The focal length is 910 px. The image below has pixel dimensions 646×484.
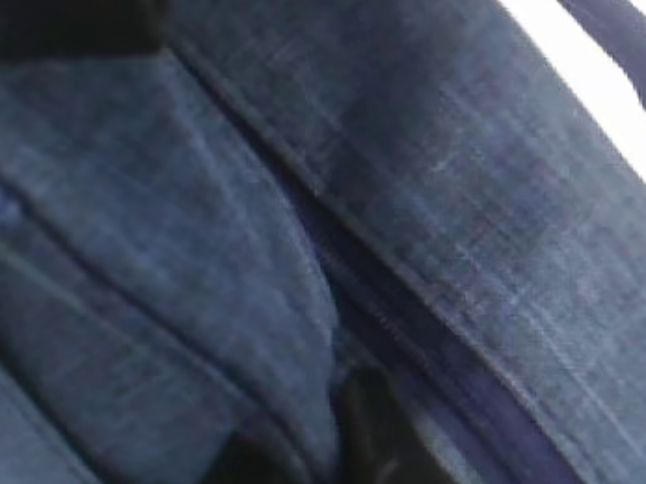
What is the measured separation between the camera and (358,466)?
97mm

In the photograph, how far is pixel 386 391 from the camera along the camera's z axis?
0.362 feet

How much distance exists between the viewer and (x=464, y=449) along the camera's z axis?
131 millimetres

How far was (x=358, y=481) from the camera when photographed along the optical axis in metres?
0.095
